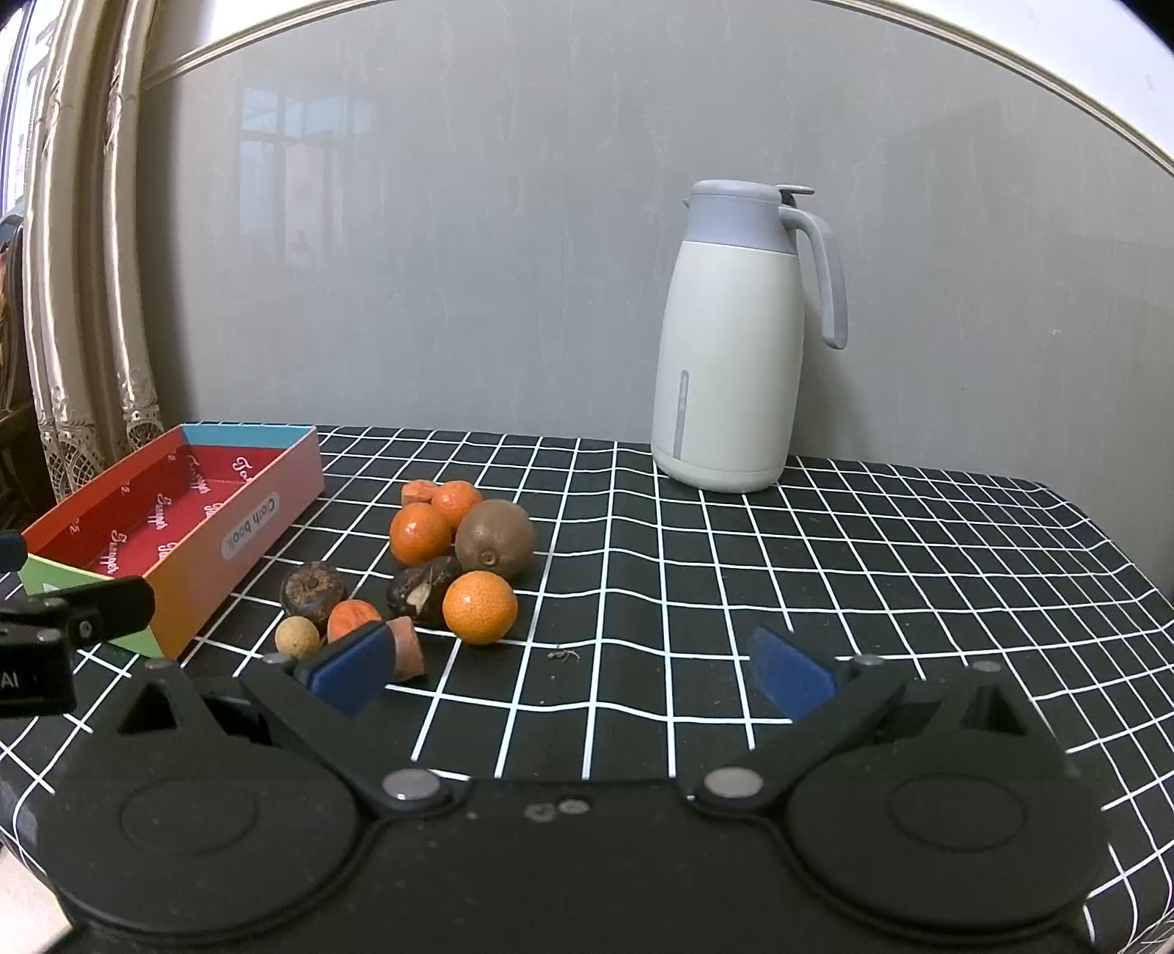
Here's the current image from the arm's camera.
Does the orange at (478, 604) measure wider than 20 millimetres?

yep

In terms of distance from the camera, is the orange at (478, 604) closer or farther than the white thermos jug?

closer

Left or right: in which direction does the box at (185, 514) need to move to be horizontally centred, with the camera kept still?

right

Taking the white thermos jug as the fixed target, in which direction, right or left, must the orange at (478, 604) travel within the frame?

right

Please state whether the kiwi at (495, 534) is down or up from the white thermos jug in the image frame.

down

